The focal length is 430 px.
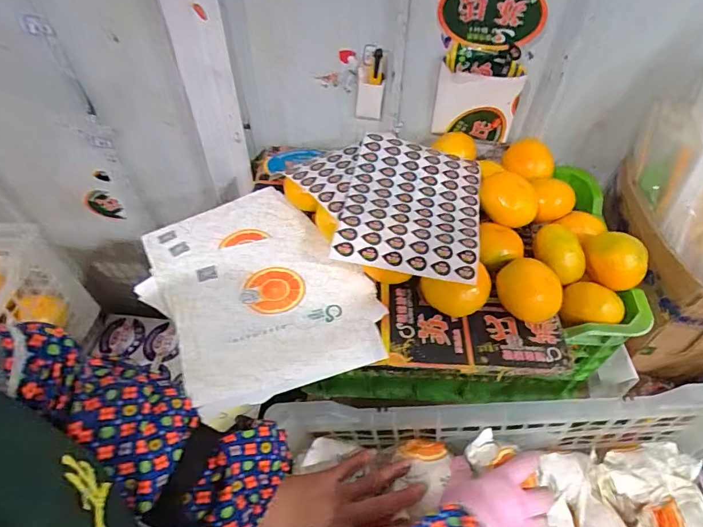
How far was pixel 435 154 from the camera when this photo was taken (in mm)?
558

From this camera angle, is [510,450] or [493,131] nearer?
[510,450]

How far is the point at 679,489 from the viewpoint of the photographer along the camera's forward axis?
1.487ft

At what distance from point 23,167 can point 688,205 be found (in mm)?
932

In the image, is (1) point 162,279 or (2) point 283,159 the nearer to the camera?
(1) point 162,279

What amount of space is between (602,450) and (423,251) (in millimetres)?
335

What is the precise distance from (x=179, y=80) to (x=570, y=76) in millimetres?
496

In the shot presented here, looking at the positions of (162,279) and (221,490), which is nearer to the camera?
(221,490)

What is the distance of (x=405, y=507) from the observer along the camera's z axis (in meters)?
0.442

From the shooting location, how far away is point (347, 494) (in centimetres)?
43.1

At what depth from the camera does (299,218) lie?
572 millimetres

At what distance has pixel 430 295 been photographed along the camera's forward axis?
48.8 centimetres

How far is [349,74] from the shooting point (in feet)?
1.682

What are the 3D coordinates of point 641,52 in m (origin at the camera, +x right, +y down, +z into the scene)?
(0.365, -0.266, 0.500)

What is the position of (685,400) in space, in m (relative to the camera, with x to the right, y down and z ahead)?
(0.344, 0.142, 0.408)

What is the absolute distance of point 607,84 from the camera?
539 millimetres

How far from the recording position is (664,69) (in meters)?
0.518

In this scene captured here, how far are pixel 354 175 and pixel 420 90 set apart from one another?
0.147 m

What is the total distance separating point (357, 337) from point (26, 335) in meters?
0.275

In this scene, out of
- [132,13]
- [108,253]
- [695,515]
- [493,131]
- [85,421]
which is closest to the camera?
[85,421]

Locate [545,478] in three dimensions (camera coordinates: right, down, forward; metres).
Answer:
(0.226, 0.249, 0.480)

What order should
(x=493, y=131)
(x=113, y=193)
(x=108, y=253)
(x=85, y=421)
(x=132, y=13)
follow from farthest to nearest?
(x=108, y=253) → (x=113, y=193) → (x=493, y=131) → (x=132, y=13) → (x=85, y=421)

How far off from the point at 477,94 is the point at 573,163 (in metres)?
0.237
